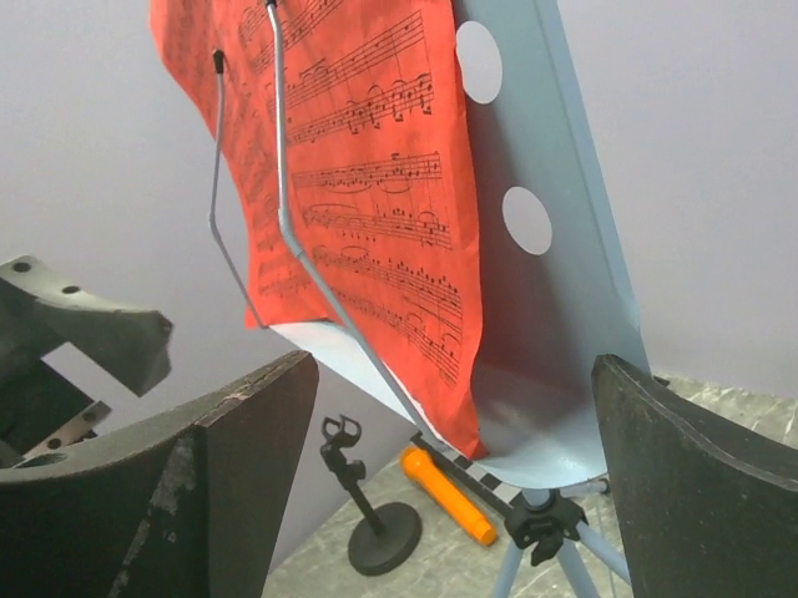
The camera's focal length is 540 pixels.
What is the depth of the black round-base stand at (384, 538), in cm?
78.6
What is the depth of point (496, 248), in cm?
16.2
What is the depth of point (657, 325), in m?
0.834
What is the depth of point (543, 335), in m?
0.163
